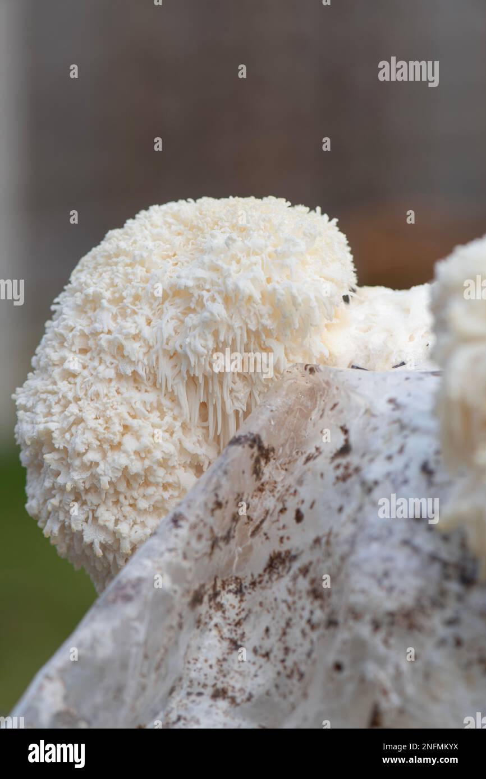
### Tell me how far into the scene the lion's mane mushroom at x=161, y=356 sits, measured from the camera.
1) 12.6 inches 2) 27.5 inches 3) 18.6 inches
1)

